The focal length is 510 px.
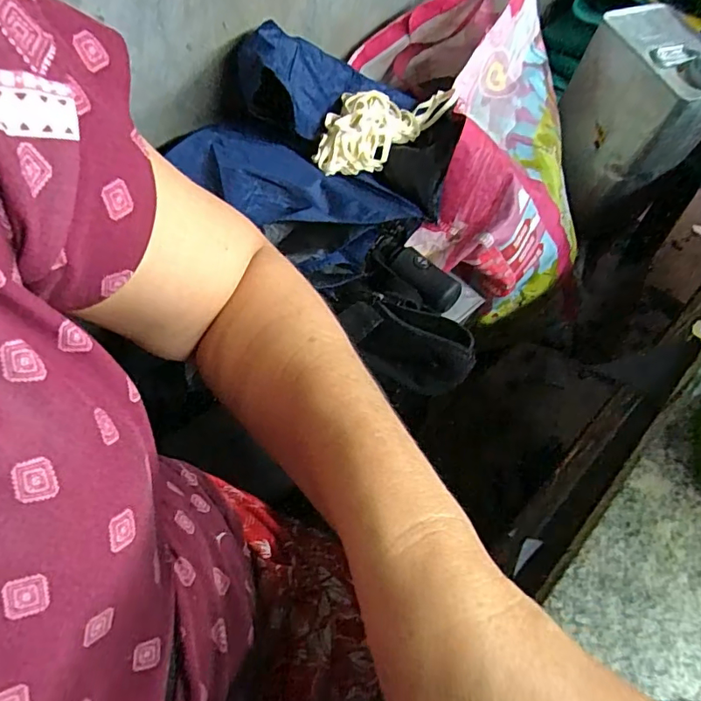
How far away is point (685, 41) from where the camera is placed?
23.16 inches

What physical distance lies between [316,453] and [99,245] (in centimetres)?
11.3

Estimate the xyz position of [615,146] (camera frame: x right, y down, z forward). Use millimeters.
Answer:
(323, -248, 618)

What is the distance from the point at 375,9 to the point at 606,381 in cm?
90.8

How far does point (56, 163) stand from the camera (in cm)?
16.6

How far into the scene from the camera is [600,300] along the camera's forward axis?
1.255m

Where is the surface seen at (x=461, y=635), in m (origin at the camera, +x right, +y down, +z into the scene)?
(0.030, 0.077, 0.137)

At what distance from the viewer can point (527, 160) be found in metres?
0.493

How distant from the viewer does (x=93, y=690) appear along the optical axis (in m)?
0.205

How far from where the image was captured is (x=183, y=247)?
0.226 meters

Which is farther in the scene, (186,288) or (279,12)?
(279,12)

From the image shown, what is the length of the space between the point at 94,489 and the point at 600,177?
2.268 ft

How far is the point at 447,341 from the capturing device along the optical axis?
1.216 feet

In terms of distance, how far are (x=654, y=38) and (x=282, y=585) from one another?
0.706m

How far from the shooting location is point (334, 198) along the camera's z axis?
1.421ft

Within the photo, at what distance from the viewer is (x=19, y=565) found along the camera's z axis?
0.537ft

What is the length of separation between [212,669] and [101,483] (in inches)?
7.21

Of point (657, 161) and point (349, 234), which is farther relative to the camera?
point (657, 161)

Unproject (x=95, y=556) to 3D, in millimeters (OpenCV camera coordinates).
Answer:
(-92, 74, 183)

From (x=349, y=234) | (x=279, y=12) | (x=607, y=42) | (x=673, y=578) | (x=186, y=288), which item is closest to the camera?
(x=186, y=288)

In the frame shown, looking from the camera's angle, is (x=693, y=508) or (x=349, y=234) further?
(x=349, y=234)

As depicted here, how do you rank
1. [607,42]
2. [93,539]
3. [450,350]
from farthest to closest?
[607,42] → [450,350] → [93,539]

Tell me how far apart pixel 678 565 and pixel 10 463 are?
0.987 feet
